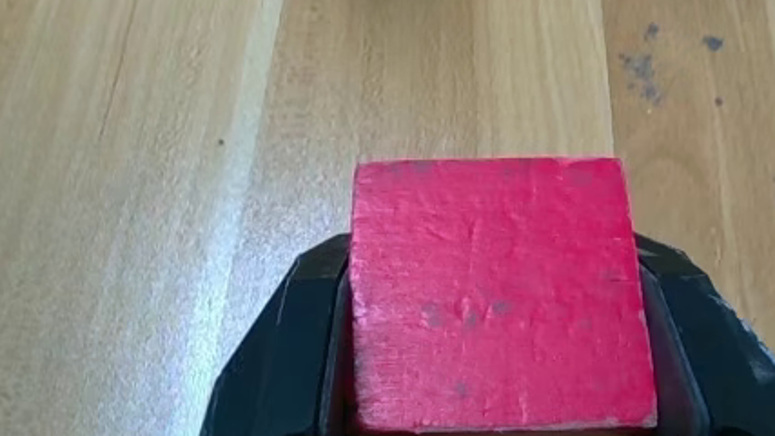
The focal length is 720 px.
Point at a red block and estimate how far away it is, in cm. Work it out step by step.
Position in the image: (503, 353)
Endpoints: (354, 321), (642, 313)
Span in the image = sqrt((642 - 354)**2 + (321 - 313)**2) = 288 px
Real span ~ 4.2 cm
Distance from the camera = focal length * real span / span in the image = 720 * 4.2 / 288 = 10.5 cm
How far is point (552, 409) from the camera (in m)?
0.098
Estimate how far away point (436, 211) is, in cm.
11.3
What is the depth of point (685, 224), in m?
0.146
